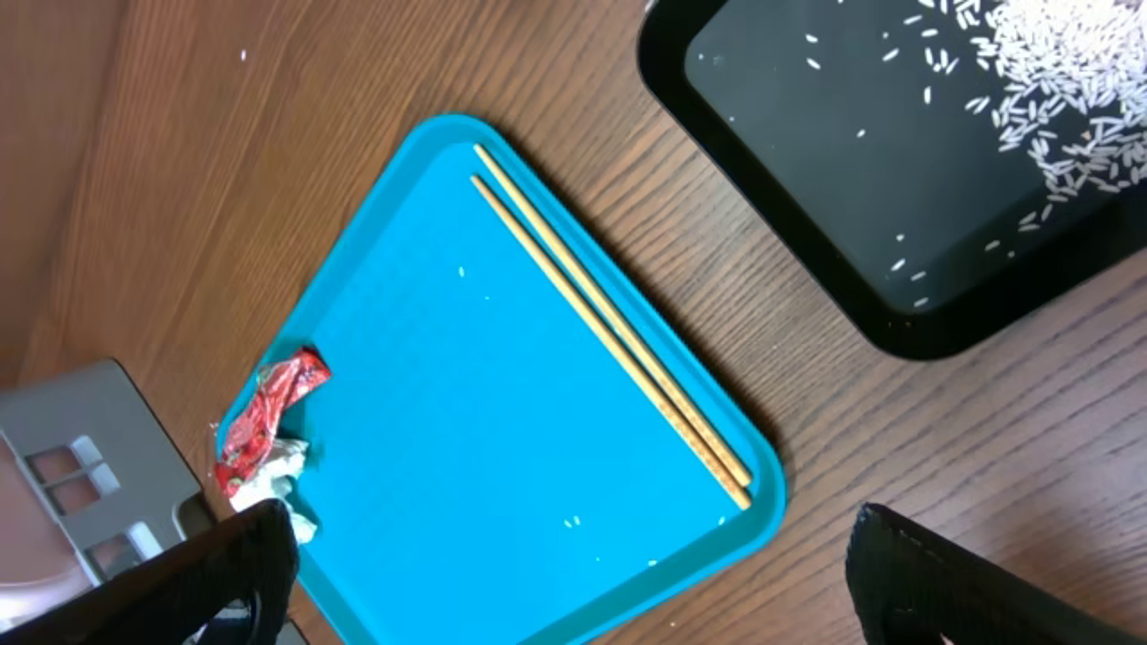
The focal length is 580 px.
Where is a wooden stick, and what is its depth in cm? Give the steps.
Location: (567, 260)
Edge pixels: (475, 146), (748, 483)
Apparent size = sqrt((748 - 475)^2 + (483 - 146)^2) = 434 px
Real size: about 24.3 cm
Depth = focal length * real size / apparent size = 580 * 24.3 / 434 = 32.5 cm
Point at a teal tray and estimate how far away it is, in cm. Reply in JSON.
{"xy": [524, 511], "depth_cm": 39.1}
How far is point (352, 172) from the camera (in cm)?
38.9
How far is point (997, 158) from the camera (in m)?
0.236
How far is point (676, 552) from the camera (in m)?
0.347
